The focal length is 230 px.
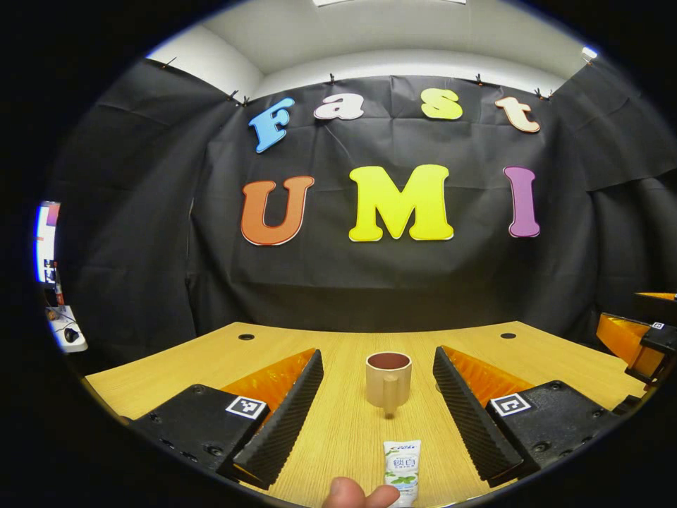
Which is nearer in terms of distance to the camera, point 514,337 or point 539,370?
point 539,370

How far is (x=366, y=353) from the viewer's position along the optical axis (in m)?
0.507

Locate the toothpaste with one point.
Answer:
[402, 463]

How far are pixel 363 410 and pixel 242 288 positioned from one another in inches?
25.03

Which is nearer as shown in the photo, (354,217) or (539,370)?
(539,370)

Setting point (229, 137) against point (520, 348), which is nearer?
point (520, 348)

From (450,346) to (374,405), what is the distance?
1.026 feet

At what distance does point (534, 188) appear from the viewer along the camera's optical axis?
566 mm

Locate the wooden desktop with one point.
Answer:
[567,367]

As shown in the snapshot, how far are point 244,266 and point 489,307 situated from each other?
88.4 centimetres

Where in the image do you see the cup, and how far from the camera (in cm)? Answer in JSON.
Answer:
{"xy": [388, 379], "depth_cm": 25.7}

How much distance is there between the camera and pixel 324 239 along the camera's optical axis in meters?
0.738

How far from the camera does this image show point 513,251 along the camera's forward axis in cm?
60.1

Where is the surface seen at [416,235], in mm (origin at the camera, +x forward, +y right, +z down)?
(679, 244, -69)

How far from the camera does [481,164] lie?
2.107ft

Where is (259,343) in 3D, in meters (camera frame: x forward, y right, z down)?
(0.563, -0.231, 0.277)

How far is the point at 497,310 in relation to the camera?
618 millimetres

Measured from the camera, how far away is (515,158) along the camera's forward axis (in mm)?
597

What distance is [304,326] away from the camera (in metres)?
0.730

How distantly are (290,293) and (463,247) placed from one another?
598mm
